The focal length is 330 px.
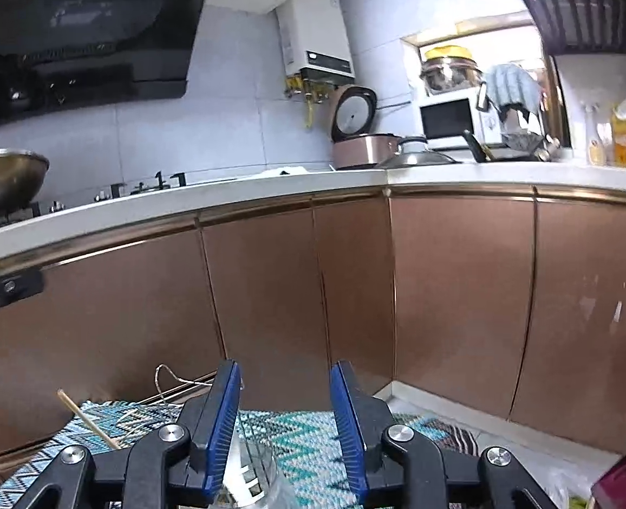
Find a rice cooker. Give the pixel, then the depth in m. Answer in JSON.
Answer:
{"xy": [362, 143], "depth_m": 1.356}

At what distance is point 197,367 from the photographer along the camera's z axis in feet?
2.027

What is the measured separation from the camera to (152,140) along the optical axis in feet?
3.403

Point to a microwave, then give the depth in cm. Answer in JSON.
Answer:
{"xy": [448, 118], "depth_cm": 127.2}

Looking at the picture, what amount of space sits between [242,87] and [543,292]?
4.244 ft

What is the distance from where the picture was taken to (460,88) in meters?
1.208

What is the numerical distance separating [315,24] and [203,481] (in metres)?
1.679

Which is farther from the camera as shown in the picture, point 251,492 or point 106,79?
point 106,79

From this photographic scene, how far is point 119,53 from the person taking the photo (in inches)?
30.39

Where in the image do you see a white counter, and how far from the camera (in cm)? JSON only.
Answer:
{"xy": [169, 211], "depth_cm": 55.5}

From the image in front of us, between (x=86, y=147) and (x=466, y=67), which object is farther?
(x=466, y=67)

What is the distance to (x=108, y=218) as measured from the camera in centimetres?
48.1

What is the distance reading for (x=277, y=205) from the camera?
2.379 feet

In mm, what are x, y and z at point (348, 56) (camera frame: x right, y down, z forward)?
(193, -984, 1447)

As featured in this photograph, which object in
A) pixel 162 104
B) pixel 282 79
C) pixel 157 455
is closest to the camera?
pixel 157 455

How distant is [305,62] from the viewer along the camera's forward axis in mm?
1282

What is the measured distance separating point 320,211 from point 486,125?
855 mm

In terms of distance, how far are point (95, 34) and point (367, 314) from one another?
1179mm

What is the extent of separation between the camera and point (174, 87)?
3.285ft

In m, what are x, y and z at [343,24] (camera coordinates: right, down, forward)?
(0.181, -1.183, 1.414)

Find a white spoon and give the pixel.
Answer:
(240, 474)
